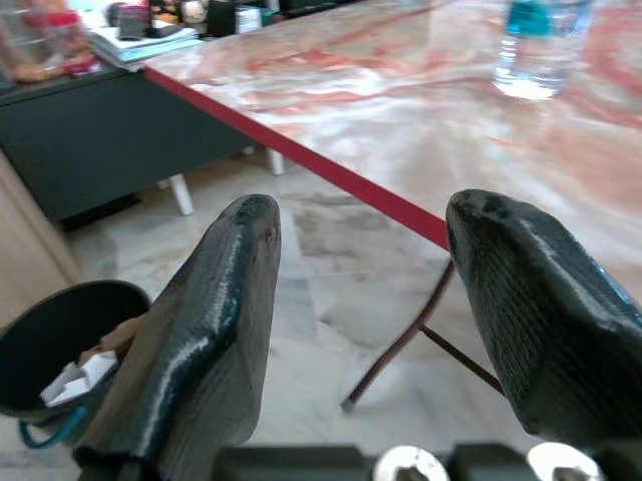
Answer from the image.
The bottle @ 541,45 closer than 20 centimeters to the lens?
No.

The point at 625,86 closer than 70 centimeters to the lens?
Yes.

The point at 421,85 closer than 80 centimeters to the lens?
Yes.

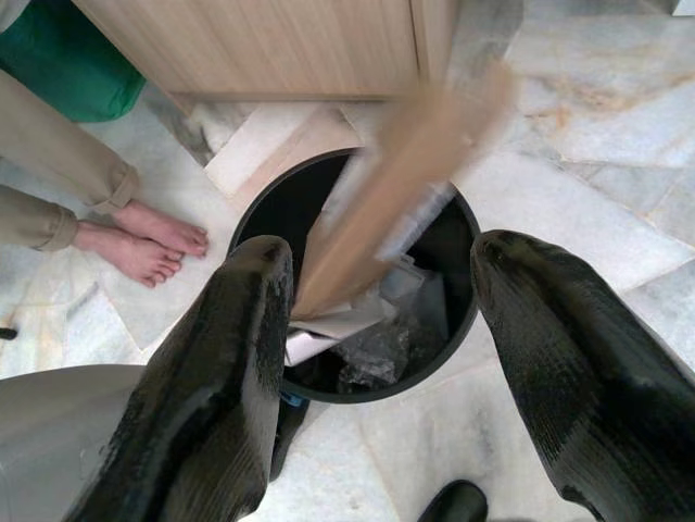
The point at 629,169 closer than 34 centimeters to the lens?
No.

The point at 301,476 closer than 49 centimeters to the lens?
No.

The point at 269,27 closer than 40 centimeters to the lens?
No.

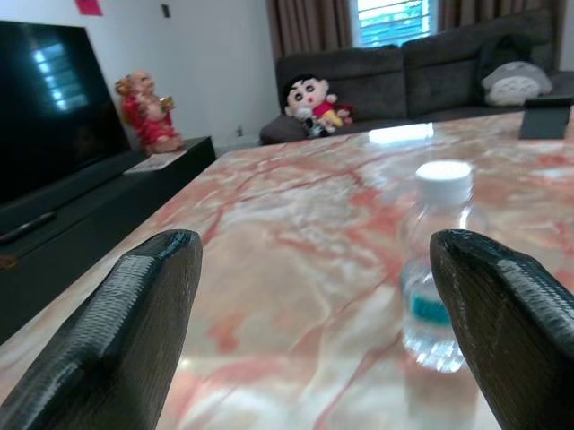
The point at 224,358 closer than 20 centimeters to the lens?
No.

The point at 526,327 closer than 3 centimeters to the lens?
No.

The point at 387,374 closer than 10 centimeters to the lens?
No.

